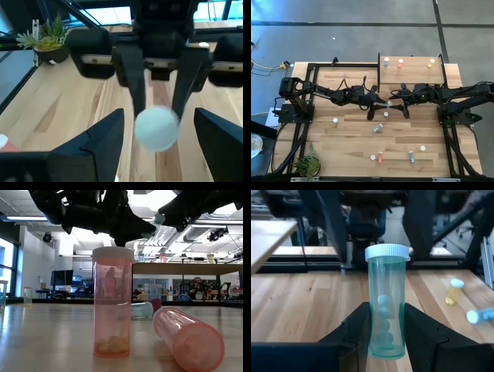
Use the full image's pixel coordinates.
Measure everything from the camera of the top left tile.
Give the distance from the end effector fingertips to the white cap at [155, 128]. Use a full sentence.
The white cap at [155, 128] lies roughly 1.4 centimeters from the fingertips.
